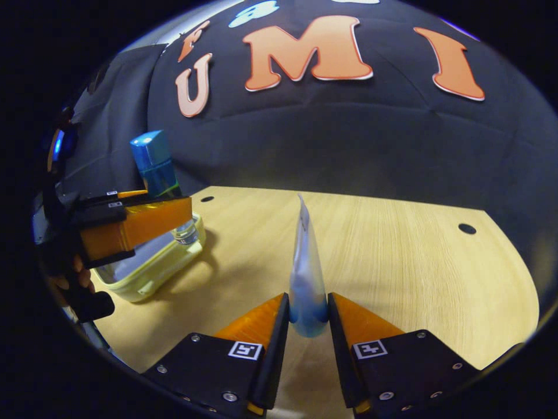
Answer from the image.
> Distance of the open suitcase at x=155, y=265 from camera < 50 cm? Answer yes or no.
yes
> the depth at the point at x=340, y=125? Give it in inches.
16.5 in, roughly.
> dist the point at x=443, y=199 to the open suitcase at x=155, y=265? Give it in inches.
28.3 in or so.
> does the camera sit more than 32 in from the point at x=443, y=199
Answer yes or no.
no
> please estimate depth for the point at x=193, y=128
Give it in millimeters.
The camera is 653 mm from the point at x=193, y=128.
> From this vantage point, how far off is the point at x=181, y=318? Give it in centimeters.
Maybe 22.9 cm.
